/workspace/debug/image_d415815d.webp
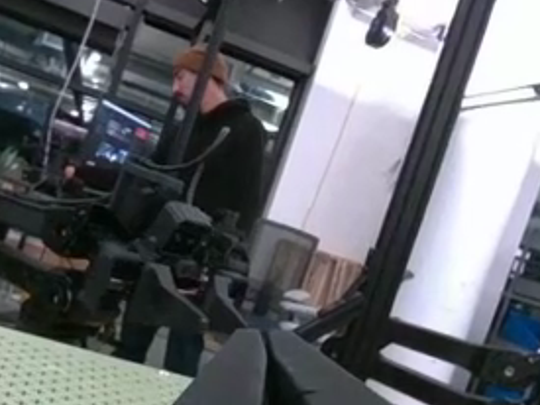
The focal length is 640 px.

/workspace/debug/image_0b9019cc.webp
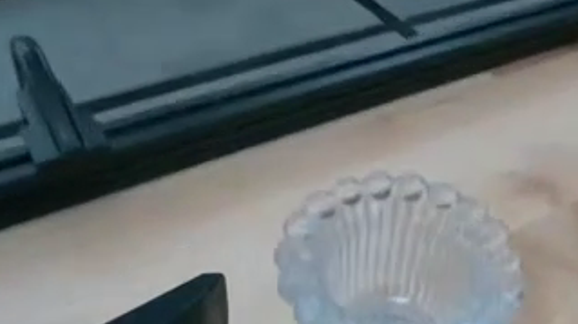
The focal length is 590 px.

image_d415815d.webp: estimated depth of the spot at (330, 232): 14.7 feet
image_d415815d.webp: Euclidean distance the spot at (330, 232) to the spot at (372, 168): 1.8 feet
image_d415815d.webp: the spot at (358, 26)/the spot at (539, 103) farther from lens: the spot at (358, 26)
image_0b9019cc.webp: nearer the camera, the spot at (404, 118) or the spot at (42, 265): the spot at (42, 265)
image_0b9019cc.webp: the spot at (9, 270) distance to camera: 0.7 feet
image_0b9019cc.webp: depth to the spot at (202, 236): 0.7 feet
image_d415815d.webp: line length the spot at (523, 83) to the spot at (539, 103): 0.5 feet
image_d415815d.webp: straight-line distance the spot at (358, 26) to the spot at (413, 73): 1.7 feet
